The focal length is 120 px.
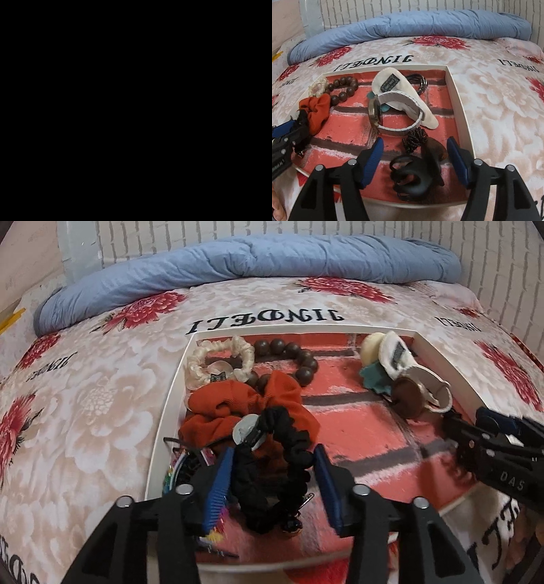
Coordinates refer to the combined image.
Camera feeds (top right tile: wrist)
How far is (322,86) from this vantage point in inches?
8.20

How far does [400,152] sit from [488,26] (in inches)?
30.37

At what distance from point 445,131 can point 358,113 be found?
142 mm

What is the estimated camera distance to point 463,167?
0.072m

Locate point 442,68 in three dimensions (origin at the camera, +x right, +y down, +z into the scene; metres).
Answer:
(0.070, -0.088, 0.233)

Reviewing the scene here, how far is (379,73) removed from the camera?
181 millimetres

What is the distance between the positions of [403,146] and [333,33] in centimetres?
87.4

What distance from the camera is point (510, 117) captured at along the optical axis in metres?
0.151

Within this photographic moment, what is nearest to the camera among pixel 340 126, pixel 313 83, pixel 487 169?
pixel 487 169

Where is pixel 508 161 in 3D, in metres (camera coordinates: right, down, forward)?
(0.127, 0.068, 0.106)

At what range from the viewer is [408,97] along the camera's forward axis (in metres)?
0.162

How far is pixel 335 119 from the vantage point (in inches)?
7.46

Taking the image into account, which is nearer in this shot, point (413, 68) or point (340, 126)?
point (340, 126)

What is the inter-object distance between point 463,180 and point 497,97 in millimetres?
195

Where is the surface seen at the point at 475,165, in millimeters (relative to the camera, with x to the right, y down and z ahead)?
(46, 39, 69)

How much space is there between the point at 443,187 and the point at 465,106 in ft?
0.426

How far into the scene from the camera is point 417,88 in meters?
0.228

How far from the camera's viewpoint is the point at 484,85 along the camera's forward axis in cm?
21.4

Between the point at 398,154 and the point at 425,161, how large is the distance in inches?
1.76

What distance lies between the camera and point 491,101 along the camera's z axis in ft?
0.595

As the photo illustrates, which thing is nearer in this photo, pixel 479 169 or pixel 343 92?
pixel 479 169

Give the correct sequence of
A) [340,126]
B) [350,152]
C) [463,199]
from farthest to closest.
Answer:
[340,126] → [350,152] → [463,199]

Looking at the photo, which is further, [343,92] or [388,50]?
[388,50]
